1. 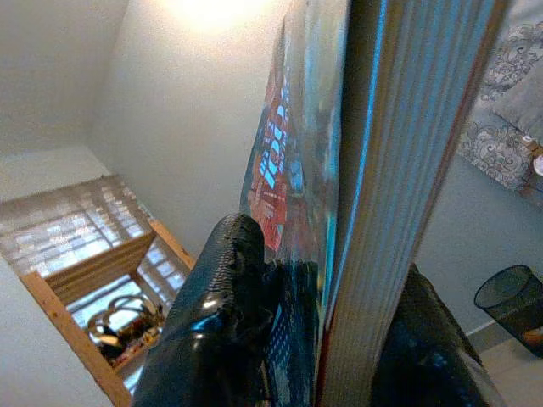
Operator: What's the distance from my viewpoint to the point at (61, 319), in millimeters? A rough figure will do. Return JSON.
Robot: {"value_mm": 1111}
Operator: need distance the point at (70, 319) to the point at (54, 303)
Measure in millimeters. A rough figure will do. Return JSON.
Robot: {"value_mm": 77}
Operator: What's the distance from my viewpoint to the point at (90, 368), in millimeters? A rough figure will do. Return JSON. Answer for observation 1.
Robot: {"value_mm": 1058}
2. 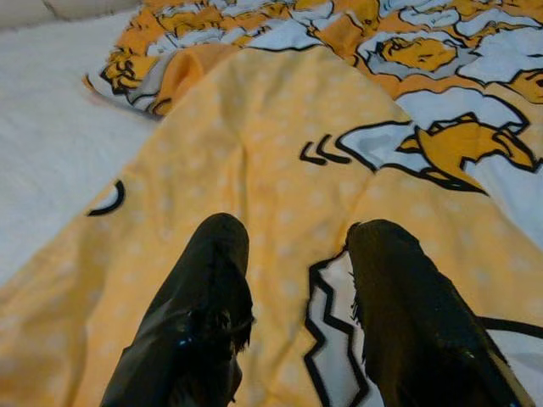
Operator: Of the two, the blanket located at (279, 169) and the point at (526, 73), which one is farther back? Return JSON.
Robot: {"value": "point at (526, 73)"}
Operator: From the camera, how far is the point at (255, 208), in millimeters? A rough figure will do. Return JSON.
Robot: {"value_mm": 268}
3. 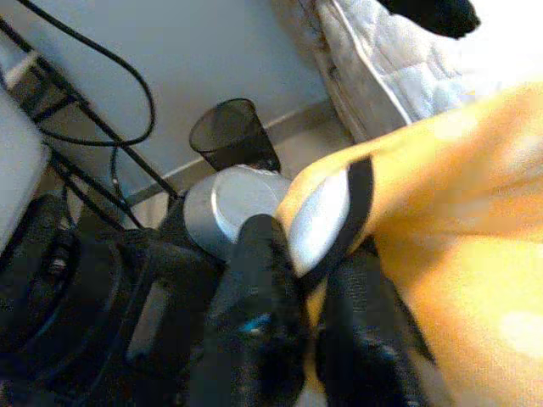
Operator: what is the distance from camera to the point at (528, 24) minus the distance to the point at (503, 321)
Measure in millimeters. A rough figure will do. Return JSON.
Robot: {"value_mm": 240}
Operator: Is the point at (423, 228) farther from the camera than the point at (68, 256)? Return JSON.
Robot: {"value": false}
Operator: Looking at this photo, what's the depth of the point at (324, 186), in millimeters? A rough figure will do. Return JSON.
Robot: {"value_mm": 70}
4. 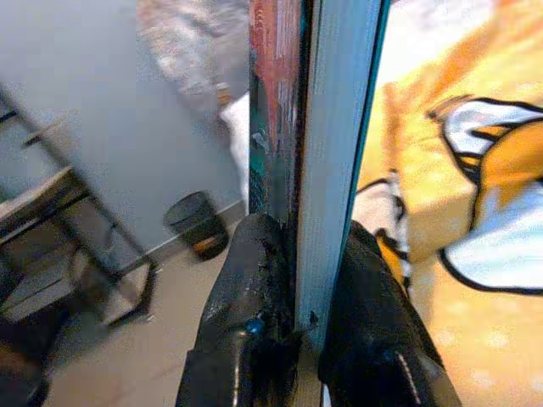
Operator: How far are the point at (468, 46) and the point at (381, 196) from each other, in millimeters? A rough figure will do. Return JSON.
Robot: {"value_mm": 242}
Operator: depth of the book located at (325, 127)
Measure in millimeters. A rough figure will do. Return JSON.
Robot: {"value_mm": 56}
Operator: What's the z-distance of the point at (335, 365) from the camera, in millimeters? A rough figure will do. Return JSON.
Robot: {"value_mm": 63}
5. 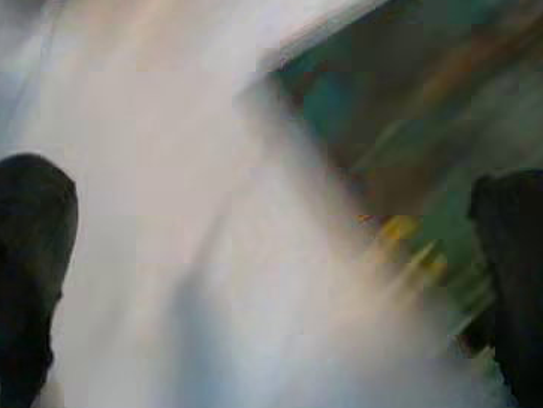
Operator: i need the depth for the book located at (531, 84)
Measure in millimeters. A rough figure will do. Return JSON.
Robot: {"value_mm": 179}
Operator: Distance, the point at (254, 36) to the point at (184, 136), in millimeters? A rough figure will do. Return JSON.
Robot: {"value_mm": 45}
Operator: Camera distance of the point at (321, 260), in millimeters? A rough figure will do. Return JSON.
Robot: {"value_mm": 183}
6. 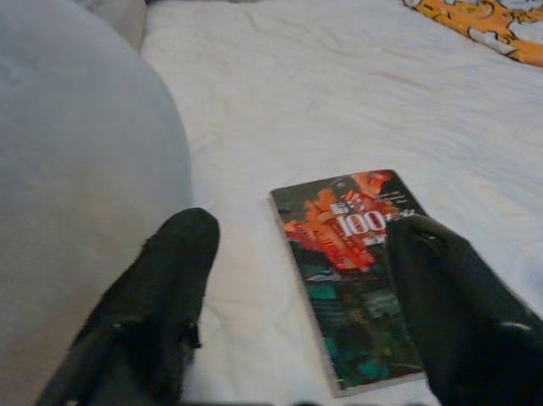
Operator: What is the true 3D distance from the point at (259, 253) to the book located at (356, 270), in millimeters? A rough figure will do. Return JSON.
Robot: {"value_mm": 91}
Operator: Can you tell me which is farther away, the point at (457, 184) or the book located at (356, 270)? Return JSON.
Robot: {"value": "point at (457, 184)"}
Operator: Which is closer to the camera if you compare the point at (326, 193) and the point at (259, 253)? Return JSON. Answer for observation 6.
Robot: {"value": "point at (259, 253)"}
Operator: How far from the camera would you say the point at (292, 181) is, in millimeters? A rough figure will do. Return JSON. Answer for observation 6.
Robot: {"value_mm": 410}
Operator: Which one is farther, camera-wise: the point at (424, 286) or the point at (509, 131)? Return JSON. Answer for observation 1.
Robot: {"value": "point at (509, 131)"}
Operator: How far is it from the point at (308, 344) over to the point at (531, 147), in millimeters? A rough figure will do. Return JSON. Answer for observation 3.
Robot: {"value_mm": 65}
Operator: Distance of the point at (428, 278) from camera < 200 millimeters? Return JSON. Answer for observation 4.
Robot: {"value": false}
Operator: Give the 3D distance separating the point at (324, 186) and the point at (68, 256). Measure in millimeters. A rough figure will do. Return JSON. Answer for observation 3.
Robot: {"value_mm": 113}
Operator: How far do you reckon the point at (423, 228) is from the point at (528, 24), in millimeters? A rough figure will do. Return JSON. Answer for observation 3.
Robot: {"value_mm": 351}
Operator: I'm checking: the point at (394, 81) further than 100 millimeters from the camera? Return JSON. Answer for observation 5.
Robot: {"value": true}
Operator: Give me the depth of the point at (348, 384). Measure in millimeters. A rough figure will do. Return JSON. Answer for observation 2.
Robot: {"value_mm": 186}
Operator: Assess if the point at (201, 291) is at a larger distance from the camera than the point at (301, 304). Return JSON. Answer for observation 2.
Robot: {"value": false}
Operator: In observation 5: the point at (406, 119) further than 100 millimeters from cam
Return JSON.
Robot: {"value": true}
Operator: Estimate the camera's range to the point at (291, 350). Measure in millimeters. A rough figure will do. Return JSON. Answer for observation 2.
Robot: {"value_mm": 201}
